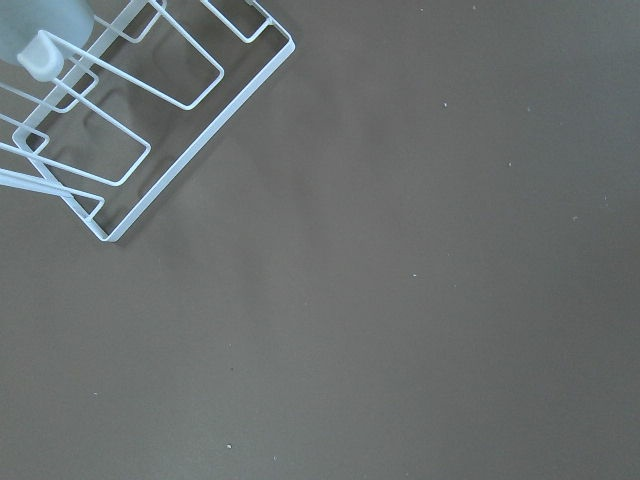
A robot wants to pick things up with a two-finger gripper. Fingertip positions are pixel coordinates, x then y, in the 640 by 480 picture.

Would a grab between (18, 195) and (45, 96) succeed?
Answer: No

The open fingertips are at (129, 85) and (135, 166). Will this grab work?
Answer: No

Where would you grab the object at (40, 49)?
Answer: [[47, 101], [84, 29]]

